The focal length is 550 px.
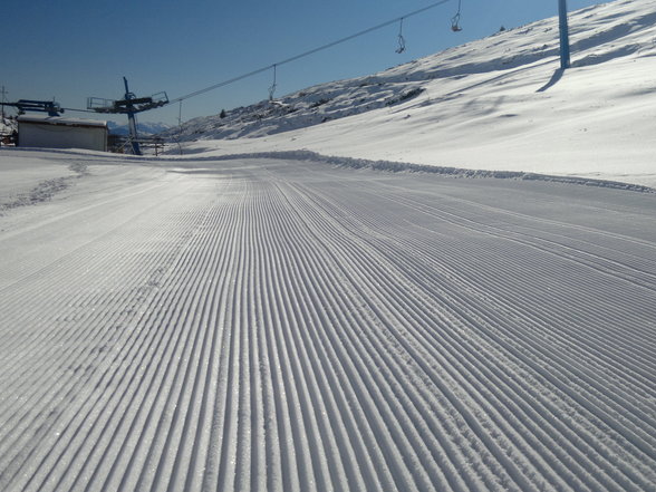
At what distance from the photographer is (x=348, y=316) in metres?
3.87

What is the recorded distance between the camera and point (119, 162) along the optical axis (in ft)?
92.1

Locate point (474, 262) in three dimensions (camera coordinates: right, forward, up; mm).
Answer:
(1428, 5229, -162)

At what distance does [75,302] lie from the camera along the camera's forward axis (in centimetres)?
426

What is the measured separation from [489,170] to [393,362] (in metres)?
11.5

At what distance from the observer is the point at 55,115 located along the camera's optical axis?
51220 millimetres

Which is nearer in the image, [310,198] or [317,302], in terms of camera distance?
[317,302]

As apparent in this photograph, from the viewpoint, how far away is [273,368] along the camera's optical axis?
304 centimetres

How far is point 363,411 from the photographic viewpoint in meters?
2.57

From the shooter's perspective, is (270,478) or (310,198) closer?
(270,478)

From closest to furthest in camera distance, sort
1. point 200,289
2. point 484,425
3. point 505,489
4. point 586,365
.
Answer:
point 505,489 → point 484,425 → point 586,365 → point 200,289

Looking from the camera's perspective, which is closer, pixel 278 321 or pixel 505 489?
pixel 505 489

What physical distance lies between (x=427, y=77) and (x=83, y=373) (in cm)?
6147

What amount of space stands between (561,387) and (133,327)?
2.68m

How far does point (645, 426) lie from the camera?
91.3 inches

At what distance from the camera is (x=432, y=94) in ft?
153

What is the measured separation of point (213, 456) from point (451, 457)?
3.15ft

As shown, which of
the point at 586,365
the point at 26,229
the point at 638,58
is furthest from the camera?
the point at 638,58

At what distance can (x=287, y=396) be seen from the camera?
2720 millimetres

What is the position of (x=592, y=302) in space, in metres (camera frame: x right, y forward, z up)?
(1.97, 3.93, -0.42)

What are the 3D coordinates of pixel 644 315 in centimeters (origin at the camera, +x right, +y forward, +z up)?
(218, 363, -48)

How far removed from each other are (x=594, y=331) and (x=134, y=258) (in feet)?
14.4

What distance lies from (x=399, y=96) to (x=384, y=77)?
1789 centimetres
